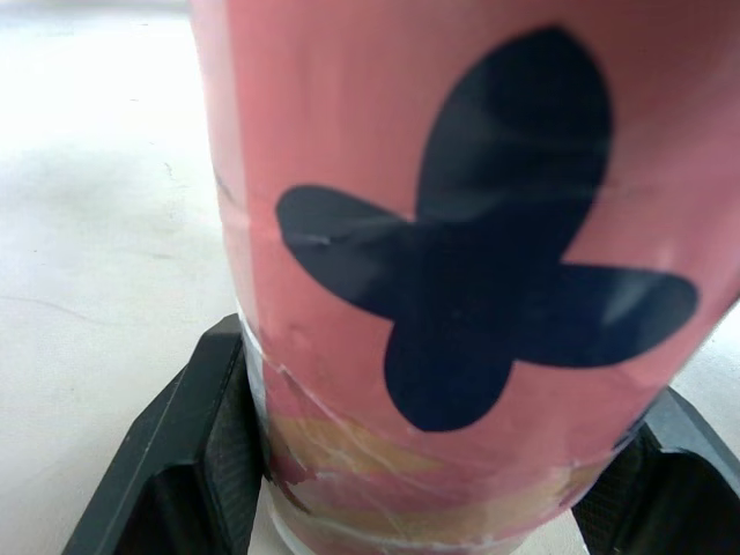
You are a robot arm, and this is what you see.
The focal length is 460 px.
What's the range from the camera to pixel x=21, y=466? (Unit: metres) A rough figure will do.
0.09
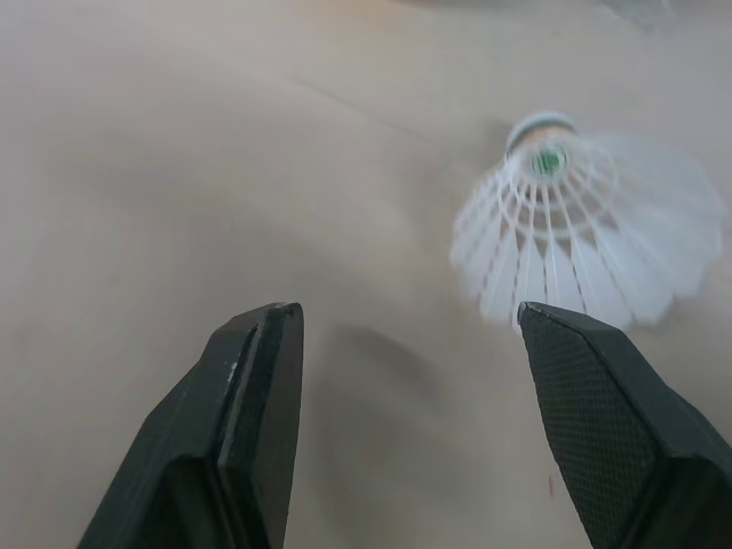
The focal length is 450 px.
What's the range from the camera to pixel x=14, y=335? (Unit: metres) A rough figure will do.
0.11
